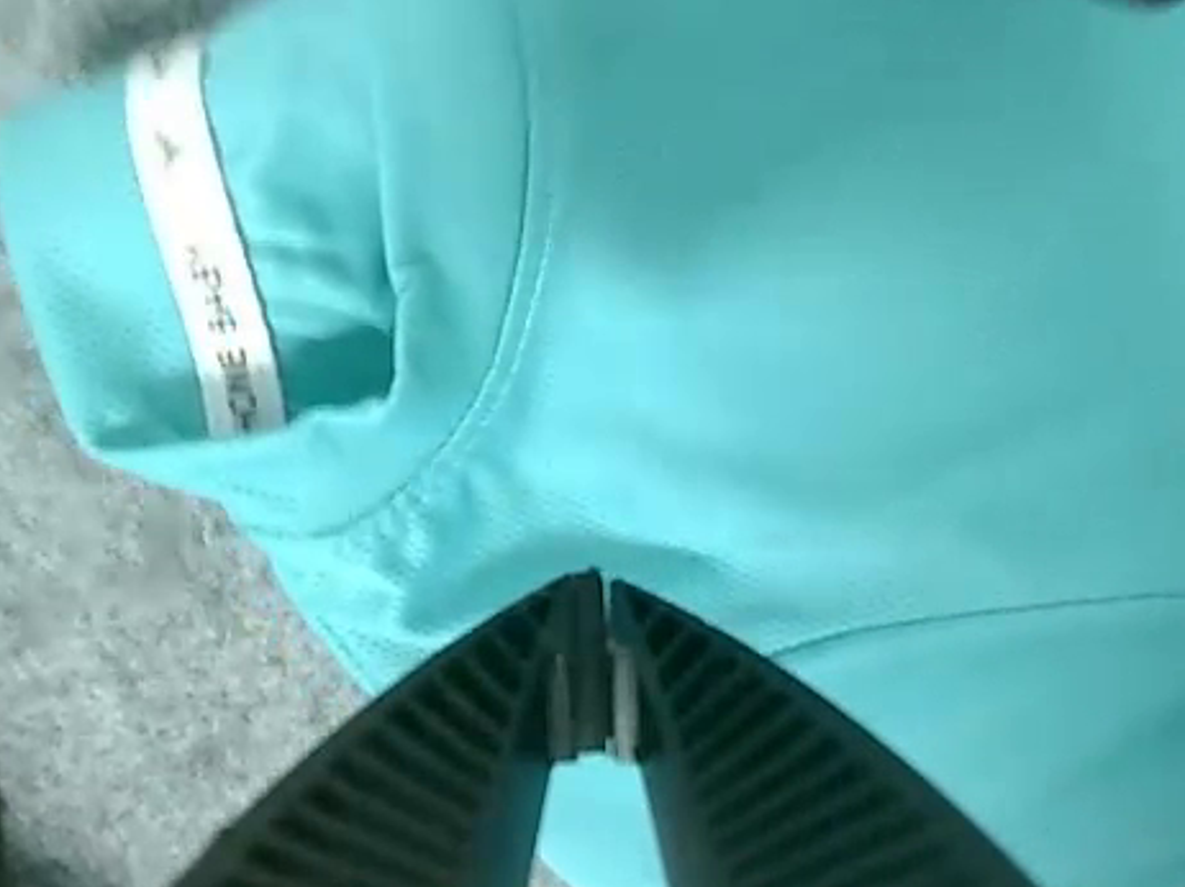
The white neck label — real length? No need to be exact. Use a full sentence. Along its longest axis, the white neck label measures 5 cm.
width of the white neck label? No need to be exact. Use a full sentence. Width-wise, the white neck label comes in at 1 cm.
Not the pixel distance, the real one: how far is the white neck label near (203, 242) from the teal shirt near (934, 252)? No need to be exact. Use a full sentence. The direct distance between the white neck label and the teal shirt works out to 10 cm.
